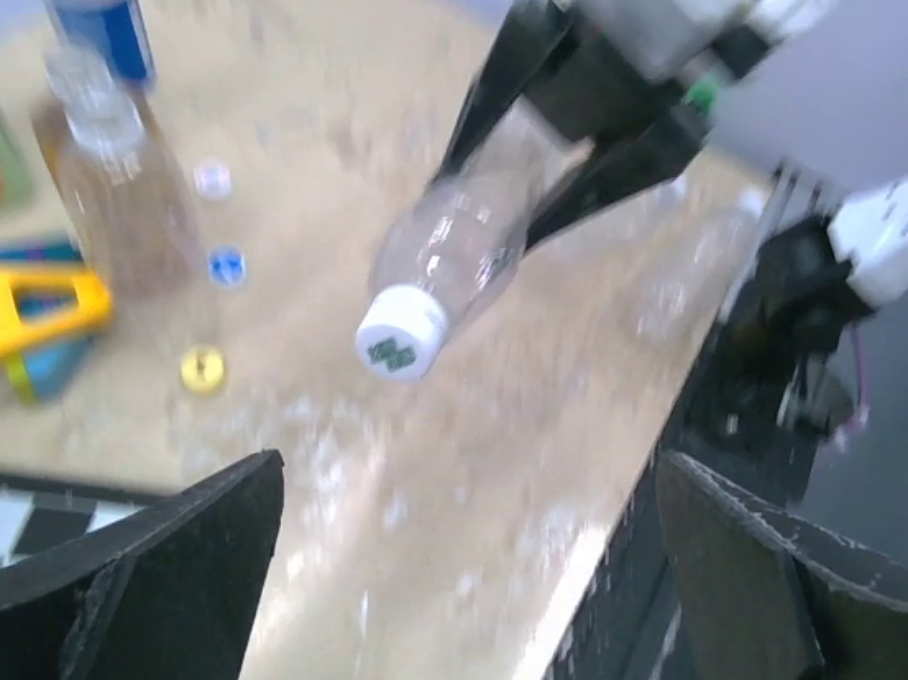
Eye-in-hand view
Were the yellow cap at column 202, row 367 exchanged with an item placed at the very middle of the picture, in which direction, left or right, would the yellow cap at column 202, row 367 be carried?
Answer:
Right.
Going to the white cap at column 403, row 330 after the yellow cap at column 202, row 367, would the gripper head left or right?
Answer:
Right.
